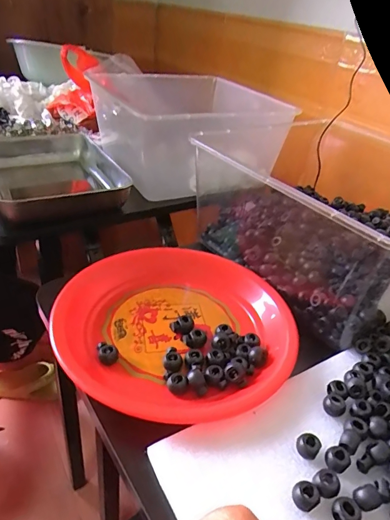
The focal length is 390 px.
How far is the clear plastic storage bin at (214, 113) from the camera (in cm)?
75.2
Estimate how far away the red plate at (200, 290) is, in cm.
38.7
